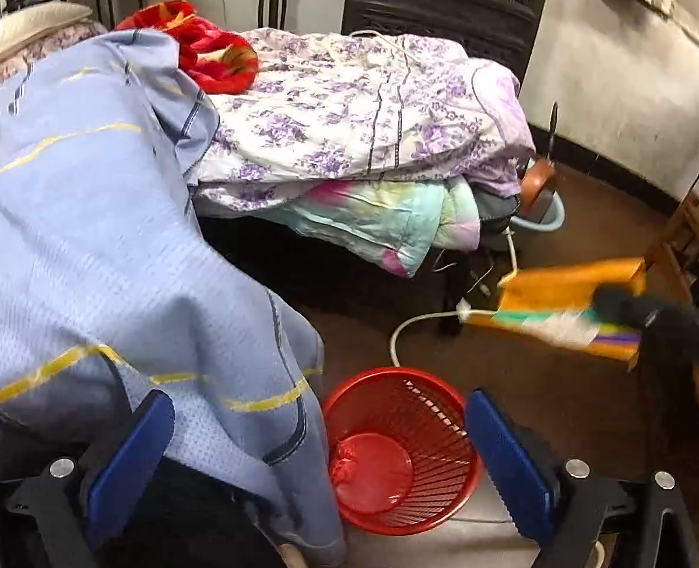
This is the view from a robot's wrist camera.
Question: What's the distance to point (280, 294) from the camera position?
Answer: 0.708 m.

Question: Give me the range from the camera to point (366, 323).
Answer: 0.695 m.

Question: Between point (224, 473) and point (558, 473), which is at greater depth?
Answer: Point (224, 473).

Question: Work out which of point (250, 453) and point (127, 474) is closer to the camera.
Answer: Point (127, 474).

Question: Distance from camera to point (327, 159): does it exceed 1 m? Return a boolean.
Answer: False

Question: Give the 3D distance separating point (327, 159) and point (127, 474).
Answer: 0.418 m.

